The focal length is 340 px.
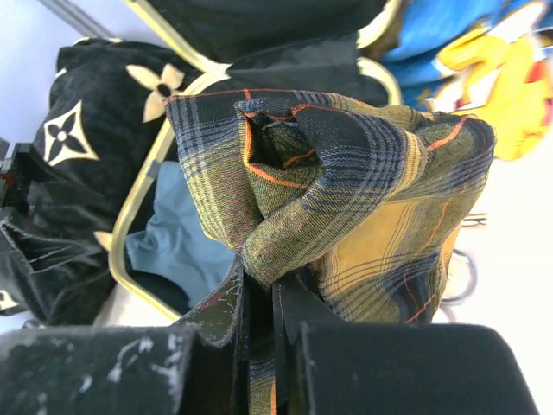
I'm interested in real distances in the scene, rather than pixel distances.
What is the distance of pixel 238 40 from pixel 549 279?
524 mm

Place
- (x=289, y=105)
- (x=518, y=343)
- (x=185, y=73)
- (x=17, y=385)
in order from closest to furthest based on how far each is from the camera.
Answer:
(x=17, y=385), (x=289, y=105), (x=518, y=343), (x=185, y=73)

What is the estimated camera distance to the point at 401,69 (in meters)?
0.442

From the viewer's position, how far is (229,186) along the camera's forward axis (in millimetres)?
104

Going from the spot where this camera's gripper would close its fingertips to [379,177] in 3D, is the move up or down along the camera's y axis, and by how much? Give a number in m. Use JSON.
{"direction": "up", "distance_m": 0.029}

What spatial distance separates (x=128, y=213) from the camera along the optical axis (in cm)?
57.8

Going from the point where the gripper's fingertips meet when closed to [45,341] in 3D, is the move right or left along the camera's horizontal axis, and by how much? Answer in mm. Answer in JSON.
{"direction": "left", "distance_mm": 19}

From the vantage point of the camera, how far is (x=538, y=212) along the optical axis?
1.215 feet

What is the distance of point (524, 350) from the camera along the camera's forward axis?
0.337 m

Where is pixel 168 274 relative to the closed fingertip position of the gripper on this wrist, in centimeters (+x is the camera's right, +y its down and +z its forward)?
(-17.1, 8.4, 40.0)

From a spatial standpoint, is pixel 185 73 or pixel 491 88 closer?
pixel 491 88

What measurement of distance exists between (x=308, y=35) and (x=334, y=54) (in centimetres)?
5.4

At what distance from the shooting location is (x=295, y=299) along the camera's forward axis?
91mm

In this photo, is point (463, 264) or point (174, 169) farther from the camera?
point (174, 169)

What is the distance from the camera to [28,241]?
393 mm

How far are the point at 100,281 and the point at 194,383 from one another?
0.722 meters

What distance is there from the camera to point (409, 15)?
38.9cm

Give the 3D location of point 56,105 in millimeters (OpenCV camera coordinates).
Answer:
(-455, -216, 692)

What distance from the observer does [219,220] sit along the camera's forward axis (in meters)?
0.107

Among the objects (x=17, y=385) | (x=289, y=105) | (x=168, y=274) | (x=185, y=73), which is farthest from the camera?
(x=185, y=73)

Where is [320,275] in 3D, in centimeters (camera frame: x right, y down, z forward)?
(1.5, 2.3, 11.8)

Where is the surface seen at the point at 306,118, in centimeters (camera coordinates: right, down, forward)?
(0.8, -2.5, 9.2)

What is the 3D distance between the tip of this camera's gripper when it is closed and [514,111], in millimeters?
360

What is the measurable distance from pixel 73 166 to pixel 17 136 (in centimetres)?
27.7

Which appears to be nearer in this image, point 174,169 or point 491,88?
point 491,88

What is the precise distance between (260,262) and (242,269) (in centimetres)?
1.6

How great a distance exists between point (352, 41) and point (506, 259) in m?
0.319
